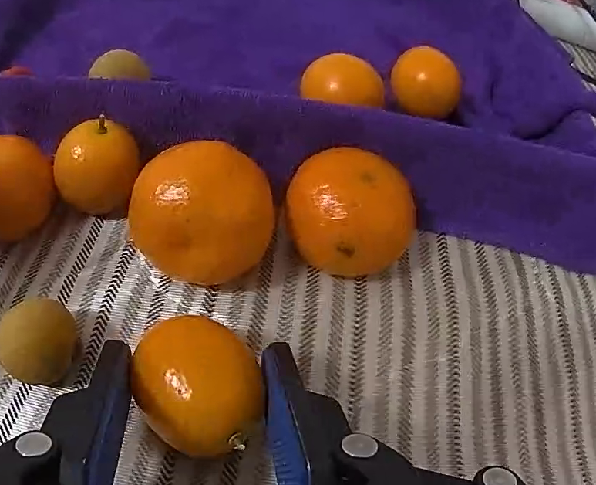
> Which has the larger depth value, point <494, 127> or point <412, 337>?
point <494, 127>
> Quick one: depth of point <594, 295>, in inches?
6.4 in
> Please tell me the depth of point <440, 68> as seen from the camera. Use inches.
7.5 in
> Which is closer: point <346, 172>, point <380, 103>?
point <346, 172>
> How far does point <526, 388> lie from the point of view of this shot, in inches?
5.4 in
